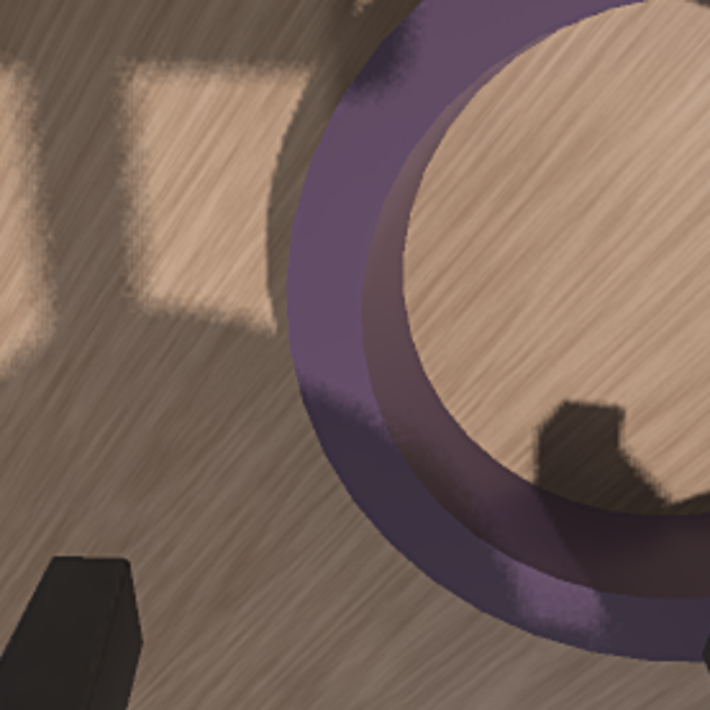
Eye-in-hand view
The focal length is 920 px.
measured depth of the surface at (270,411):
16cm
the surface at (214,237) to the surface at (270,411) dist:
3cm
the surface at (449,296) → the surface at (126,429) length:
7cm
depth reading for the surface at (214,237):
15cm
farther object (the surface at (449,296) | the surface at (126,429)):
the surface at (126,429)
